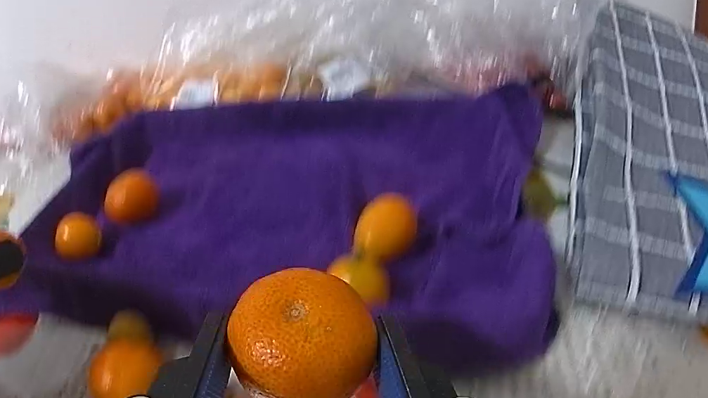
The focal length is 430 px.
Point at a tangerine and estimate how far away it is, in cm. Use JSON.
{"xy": [302, 337], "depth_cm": 10.0}
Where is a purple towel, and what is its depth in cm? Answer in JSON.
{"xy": [264, 188], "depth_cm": 31.7}
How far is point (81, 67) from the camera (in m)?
0.552
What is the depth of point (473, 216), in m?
0.241
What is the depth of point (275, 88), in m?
0.409
